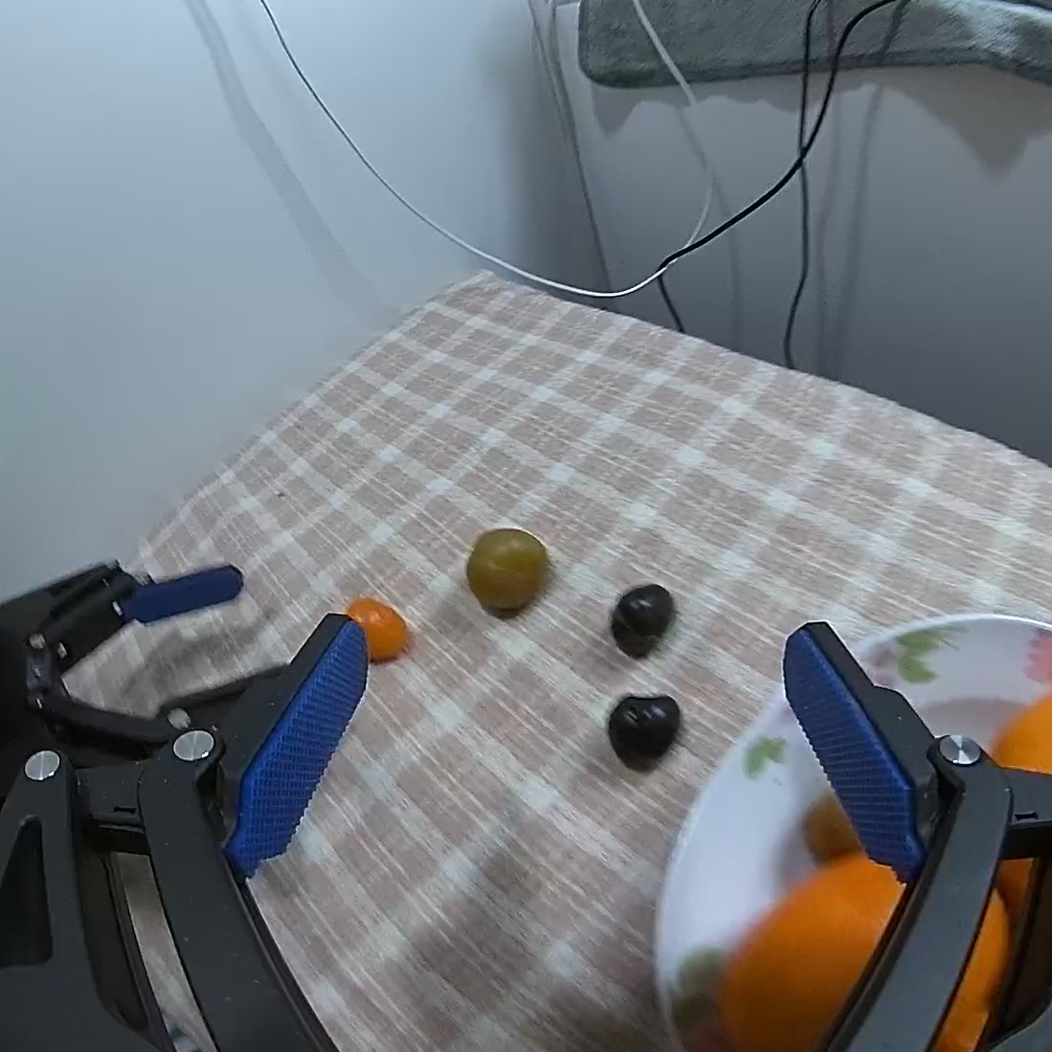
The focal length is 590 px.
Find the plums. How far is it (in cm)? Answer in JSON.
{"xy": [644, 617], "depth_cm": 20.2}
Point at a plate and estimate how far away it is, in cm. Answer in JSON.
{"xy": [931, 657], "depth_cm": 15.4}
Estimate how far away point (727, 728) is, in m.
0.185
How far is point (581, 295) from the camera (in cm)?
57.8
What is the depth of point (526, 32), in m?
0.398
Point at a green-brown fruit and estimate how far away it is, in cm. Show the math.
Position in the image: (506, 569)
Edge pixels: (508, 527), (508, 617)
Size in pixels = 617 - 527 = 90 px
Actual size ≈ 3.8 cm
Depth = focal length · actual size / size in pixels = 590 · 3.8 / 90 = 24.9 cm
